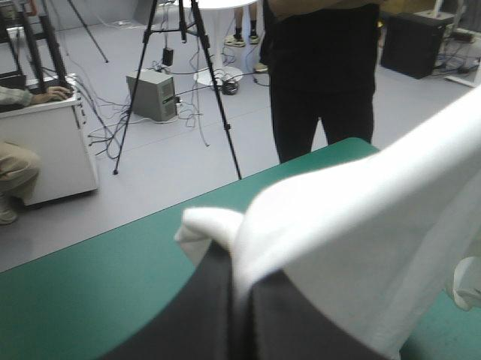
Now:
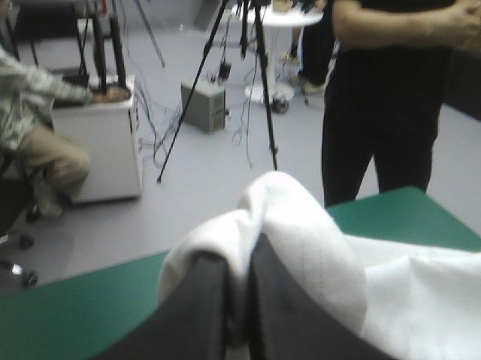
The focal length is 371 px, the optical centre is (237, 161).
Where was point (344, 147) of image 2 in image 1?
[289, 112]
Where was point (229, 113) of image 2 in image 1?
[180, 100]
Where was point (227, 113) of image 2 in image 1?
[178, 100]
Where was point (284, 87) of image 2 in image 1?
[232, 69]
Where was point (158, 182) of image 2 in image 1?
[115, 174]
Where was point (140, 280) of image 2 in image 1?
[99, 253]
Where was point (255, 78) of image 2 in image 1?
[200, 61]
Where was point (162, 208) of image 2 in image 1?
[122, 199]
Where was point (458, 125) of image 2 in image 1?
[396, 87]
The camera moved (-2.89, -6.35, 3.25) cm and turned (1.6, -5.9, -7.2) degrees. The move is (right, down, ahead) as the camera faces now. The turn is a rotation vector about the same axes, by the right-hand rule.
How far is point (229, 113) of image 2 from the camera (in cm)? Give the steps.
In image 1: (180, 100)
Lens distortion: small
Corrected for the turn = (180, 100) rotated by (-1.6, 5.9, 7.2) degrees = (226, 107)
Shift in y = 107 - 113 = -6 px, too small to triangulate
Depth ~ 320.8 cm
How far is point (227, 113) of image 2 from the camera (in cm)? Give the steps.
In image 1: (178, 100)
Lens distortion: small
Corrected for the turn = (178, 100) rotated by (-1.6, 5.9, 7.2) degrees = (224, 107)
Shift in y = 107 - 113 = -6 px, too small to triangulate
Depth ~ 304.7 cm
